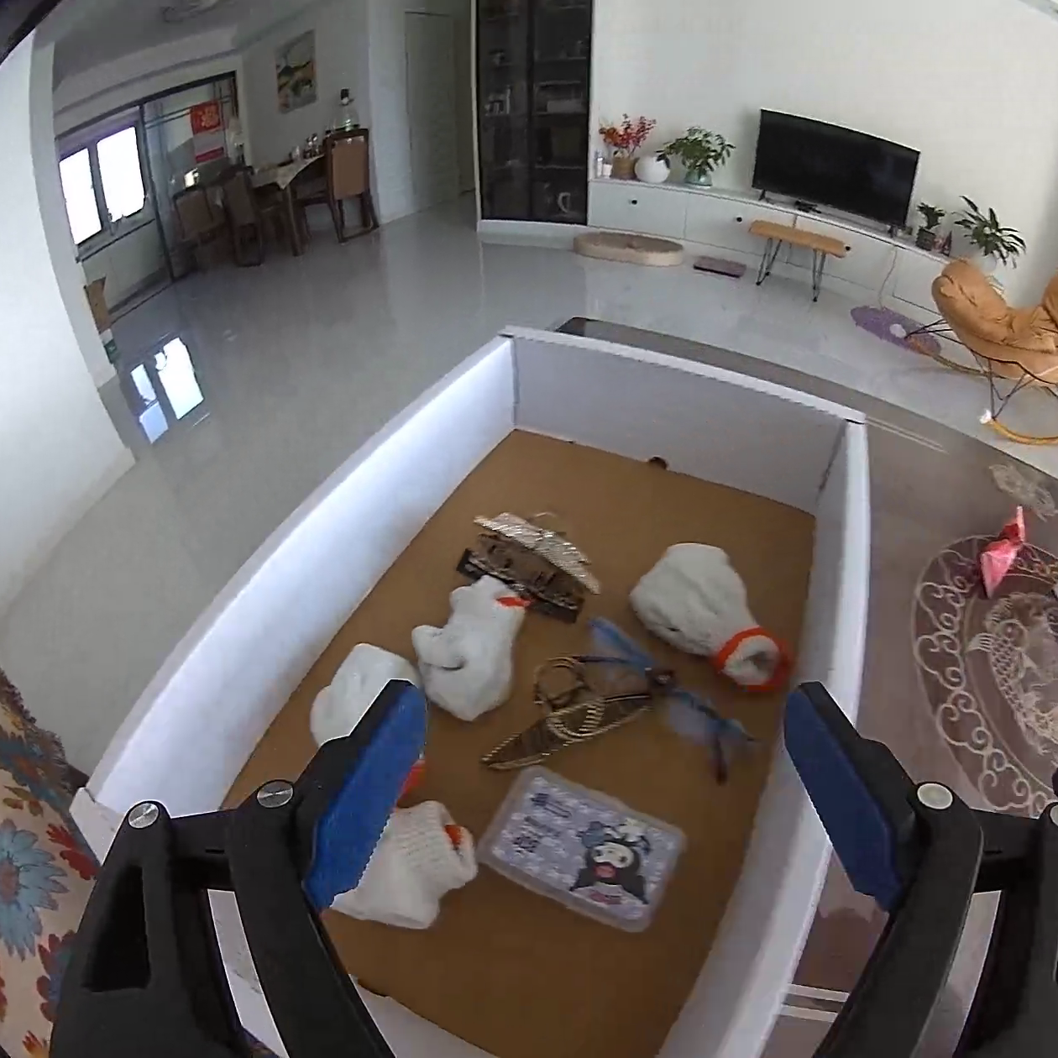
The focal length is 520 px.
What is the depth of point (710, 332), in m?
1.917
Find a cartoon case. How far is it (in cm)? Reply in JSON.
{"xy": [584, 849], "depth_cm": 21.7}
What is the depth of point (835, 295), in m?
2.322
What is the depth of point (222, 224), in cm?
296.6
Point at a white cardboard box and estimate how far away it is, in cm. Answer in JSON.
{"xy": [853, 572], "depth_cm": 24.9}
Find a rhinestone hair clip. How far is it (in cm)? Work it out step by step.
Location: (530, 555)
Opposite edges: (481, 531), (597, 589)
Size in pixels = √((597 - 481)² + (589 - 531)²) = 130 px
True size ≈ 8.5 cm
Depth = focal length · true size / size in pixels = 520 · 8.5 / 130 = 34.0 cm
